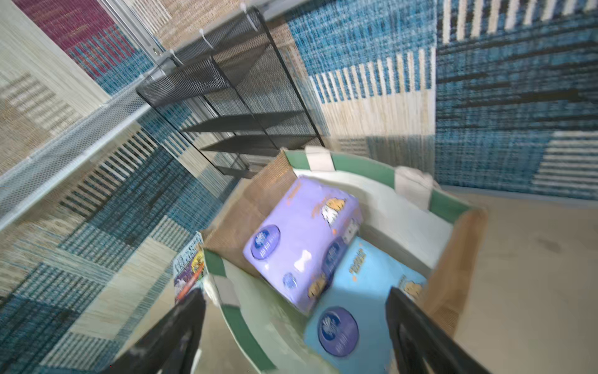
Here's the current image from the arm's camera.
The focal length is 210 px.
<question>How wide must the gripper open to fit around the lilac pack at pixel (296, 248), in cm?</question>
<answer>11.0</answer>
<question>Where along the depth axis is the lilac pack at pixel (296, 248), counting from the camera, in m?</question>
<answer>0.250</answer>
